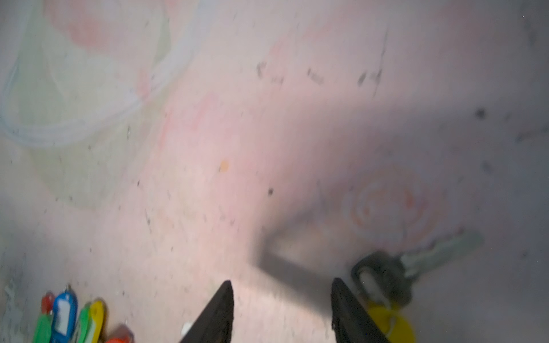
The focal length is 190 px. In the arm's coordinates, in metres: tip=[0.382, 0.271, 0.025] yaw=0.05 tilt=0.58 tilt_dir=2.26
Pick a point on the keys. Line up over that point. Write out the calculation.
Keys: at (386, 279)
Spot straight below the gripper: (286, 276)
Gap right in the picture ≈ 0.049 m
Gap up in the picture ≈ 0.007 m
Picture right, in the arm's axes = (cos(yaw), sin(yaw)) = (cos(0.05), sin(0.05)) = (0.999, 0.050)
Picture up, in the arm's axes = (-sin(yaw), cos(yaw)) = (-0.050, 0.999)
Move = gap right × picture right + gap up × picture up = 0.049 × (0.999, 0.050) + 0.007 × (-0.050, 0.999) = (0.049, 0.009) m
Goal = tip + move = (0.382, 0.271) + (0.049, 0.009) = (0.431, 0.280) m
Length of the move = √(0.049² + 0.009²) = 0.050 m
Lined up before moving (within 0.02 m)? 0.050 ≥ 0.02, so no
